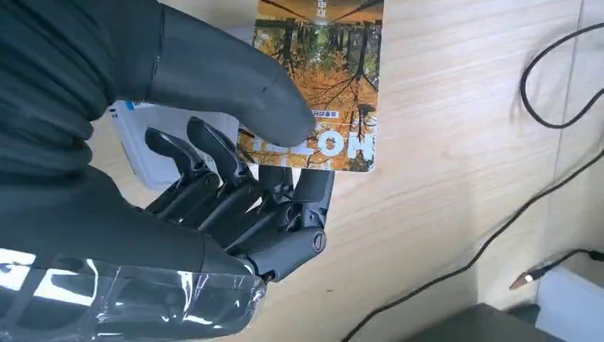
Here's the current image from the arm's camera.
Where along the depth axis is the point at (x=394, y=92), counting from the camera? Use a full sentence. The point at (x=394, y=92) appears at a camera distance of 26.8 cm.
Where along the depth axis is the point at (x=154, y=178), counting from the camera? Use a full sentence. The point at (x=154, y=178) appears at a camera distance of 19.7 cm.
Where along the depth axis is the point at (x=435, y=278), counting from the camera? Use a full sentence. The point at (x=435, y=278) appears at a camera distance of 36.3 cm.
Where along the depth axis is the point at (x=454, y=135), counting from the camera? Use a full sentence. The point at (x=454, y=135) appears at a camera distance of 30.5 cm.
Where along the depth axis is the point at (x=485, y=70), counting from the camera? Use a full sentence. The point at (x=485, y=70) appears at a camera distance of 29.3 cm.
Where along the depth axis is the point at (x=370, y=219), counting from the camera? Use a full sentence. The point at (x=370, y=219) appears at a camera distance of 30.2 cm.
